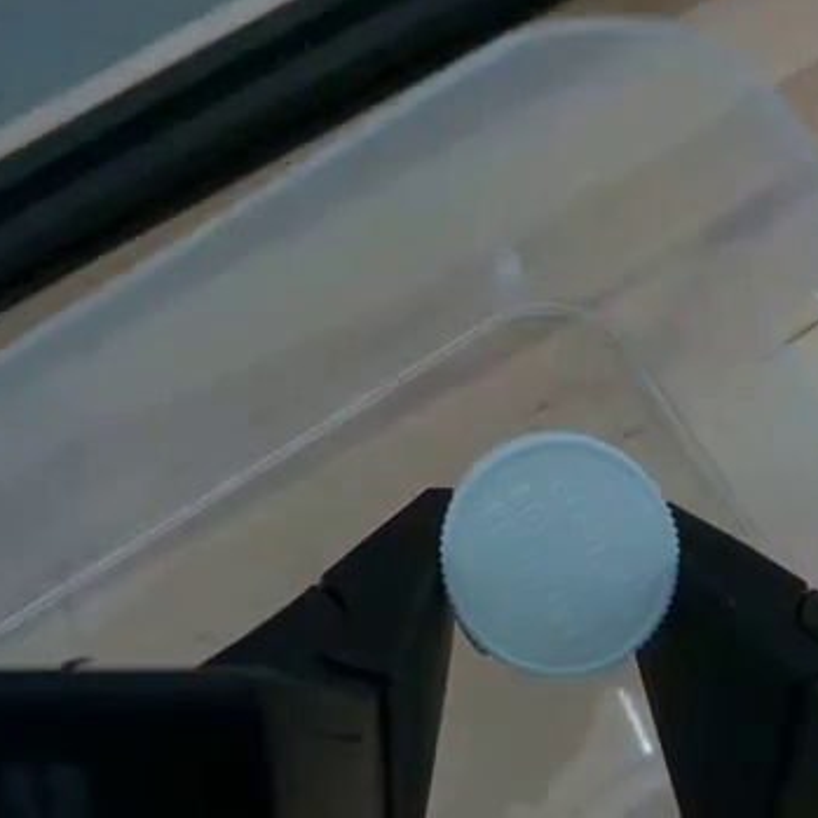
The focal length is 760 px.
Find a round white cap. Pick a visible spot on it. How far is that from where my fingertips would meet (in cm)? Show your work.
Where the fingertips would meet: at (550, 534), depth: about 11.0 cm
Round white cap: at (559, 528), depth: about 8.6 cm
Forward = object depth - fingertip depth = 8.6 - 11.0 = -2.4 cm
Right of the fingertips: about -0.1 cm
Down from the fingertips: about -0.5 cm
Straight-line distance = sqrt(forward^2 + right^2 + down^2) = sqrt((-2.4)^2 + (-0.1)^2 + (-0.5)^2) = 2.5 cm
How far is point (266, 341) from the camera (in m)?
0.166
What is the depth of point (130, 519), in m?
0.162
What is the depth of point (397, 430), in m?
0.162
